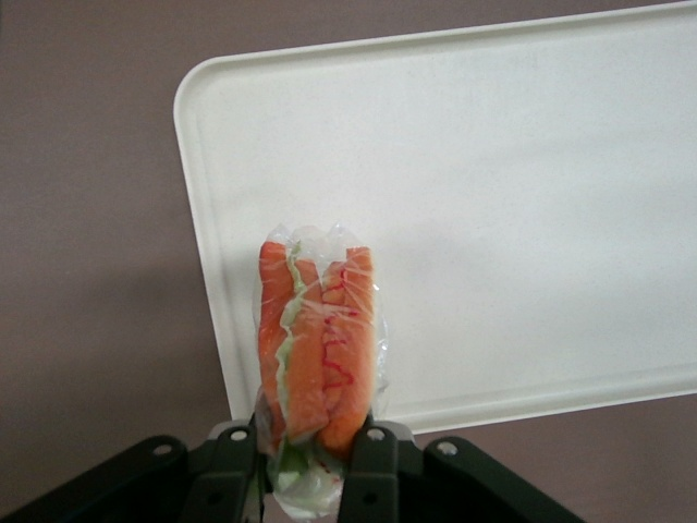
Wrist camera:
1. Can you tell how far the spot at <231, 61> is from the camera?
26.2cm
2. Can you tell how far the sandwich at pixel <317, 345> is from the camera?
14.0cm
3. Can you tell how far the spot at <615, 270> is from the camera?
30.1cm
4. Can you tell how far the spot at <332, 495> is from the camera?
13.1cm
5. Can you tell how far the spot at <579, 62> is from the camera?
27.5cm
6. Can you tell how far the spot at <668, 264> is from the camera?
30.2cm
7. the spot at <22, 67> further than 60cm from cam
No
8. Please tell me the depth of the spot at <319, 99> as seen from the camera.
27.0cm
